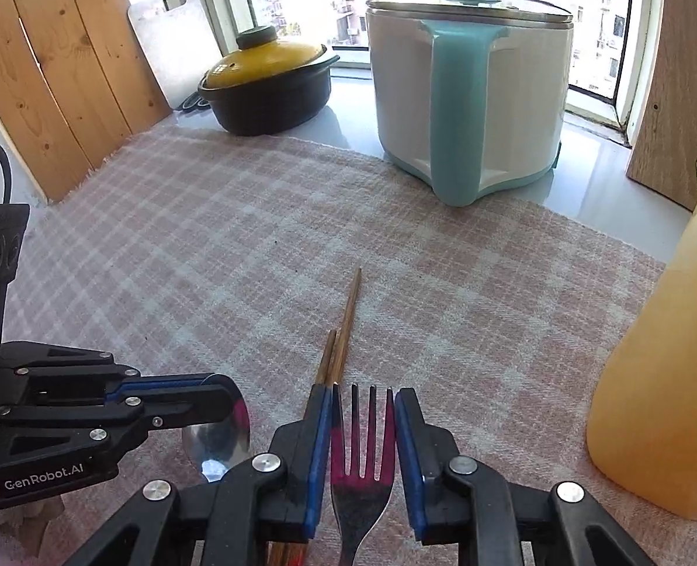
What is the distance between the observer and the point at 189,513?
0.207 ft

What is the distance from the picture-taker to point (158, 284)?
0.264 m

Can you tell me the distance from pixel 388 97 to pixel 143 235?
25.8 centimetres

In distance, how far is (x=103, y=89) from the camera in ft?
1.375

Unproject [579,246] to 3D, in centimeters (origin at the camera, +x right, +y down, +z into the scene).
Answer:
(16.9, -2.9, 22.4)

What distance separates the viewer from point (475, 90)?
0.166 meters

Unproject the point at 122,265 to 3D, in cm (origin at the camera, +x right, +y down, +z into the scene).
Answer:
(-21.1, -1.9, 28.9)

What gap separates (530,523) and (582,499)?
0.044 ft

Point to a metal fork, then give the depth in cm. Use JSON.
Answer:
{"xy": [362, 506], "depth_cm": 11.0}

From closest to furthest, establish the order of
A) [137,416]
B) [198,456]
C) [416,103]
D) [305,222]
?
[137,416] → [198,456] → [416,103] → [305,222]

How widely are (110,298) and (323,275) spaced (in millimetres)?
195

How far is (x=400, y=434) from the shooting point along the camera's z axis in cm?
9.4

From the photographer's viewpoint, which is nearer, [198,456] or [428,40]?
[198,456]

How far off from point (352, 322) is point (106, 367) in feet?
0.467

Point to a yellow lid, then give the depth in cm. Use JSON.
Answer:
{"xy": [266, 63], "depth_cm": 33.0}

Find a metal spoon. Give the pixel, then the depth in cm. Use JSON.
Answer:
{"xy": [218, 436], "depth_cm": 15.7}

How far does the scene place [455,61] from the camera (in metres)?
0.162

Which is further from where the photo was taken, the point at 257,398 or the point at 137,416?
the point at 257,398

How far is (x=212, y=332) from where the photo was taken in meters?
0.226

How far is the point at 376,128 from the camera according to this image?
0.364m
